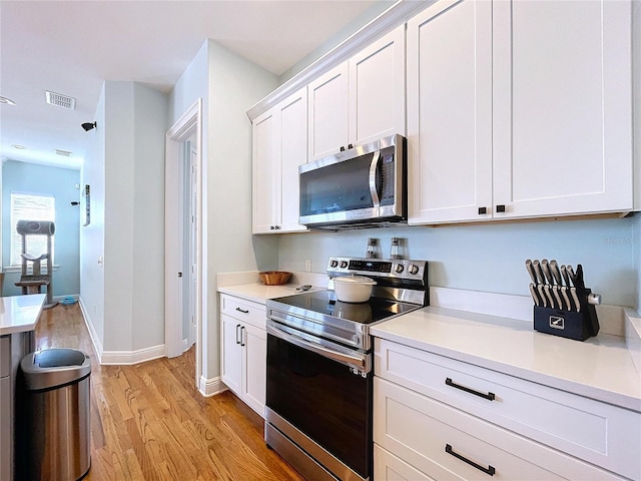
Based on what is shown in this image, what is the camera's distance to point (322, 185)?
6.44 ft

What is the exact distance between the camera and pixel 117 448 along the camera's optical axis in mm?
1773

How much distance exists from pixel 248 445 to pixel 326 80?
94.8 inches

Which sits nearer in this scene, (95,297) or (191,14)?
(191,14)

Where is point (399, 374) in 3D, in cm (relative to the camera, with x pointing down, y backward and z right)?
(54, -119, 32)

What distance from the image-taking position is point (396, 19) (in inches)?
62.5

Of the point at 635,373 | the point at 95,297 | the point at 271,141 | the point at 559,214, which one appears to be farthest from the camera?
the point at 95,297

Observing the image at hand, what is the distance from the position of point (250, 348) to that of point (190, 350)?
181cm

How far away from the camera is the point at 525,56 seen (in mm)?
1173

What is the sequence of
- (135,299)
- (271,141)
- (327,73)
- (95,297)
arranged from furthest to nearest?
1. (95,297)
2. (135,299)
3. (271,141)
4. (327,73)

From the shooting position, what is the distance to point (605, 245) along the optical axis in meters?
1.19

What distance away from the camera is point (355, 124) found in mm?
1812

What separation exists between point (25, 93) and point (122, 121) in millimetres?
1318

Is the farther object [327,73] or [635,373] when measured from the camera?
[327,73]

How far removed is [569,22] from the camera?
1078 millimetres

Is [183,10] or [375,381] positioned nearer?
[375,381]

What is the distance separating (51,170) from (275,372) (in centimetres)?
728

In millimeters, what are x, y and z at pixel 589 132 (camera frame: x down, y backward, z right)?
(-382, -1041, 954)

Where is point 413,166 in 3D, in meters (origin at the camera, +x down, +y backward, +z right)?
(-0.39, -1.54, 0.49)

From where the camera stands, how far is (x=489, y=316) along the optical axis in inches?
57.3

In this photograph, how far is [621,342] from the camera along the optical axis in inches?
42.2

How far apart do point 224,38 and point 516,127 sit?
7.56ft

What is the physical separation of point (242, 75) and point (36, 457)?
114 inches
